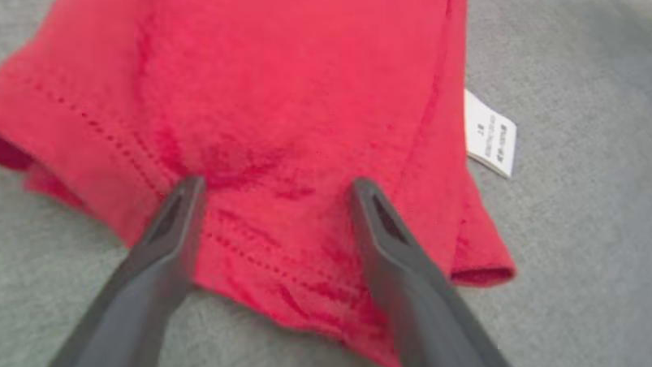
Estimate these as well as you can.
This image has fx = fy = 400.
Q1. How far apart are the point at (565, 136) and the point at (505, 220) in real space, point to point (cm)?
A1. 6.2

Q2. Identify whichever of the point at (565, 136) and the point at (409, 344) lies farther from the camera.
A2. point at (565, 136)

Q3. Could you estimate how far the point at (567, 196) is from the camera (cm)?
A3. 15.8

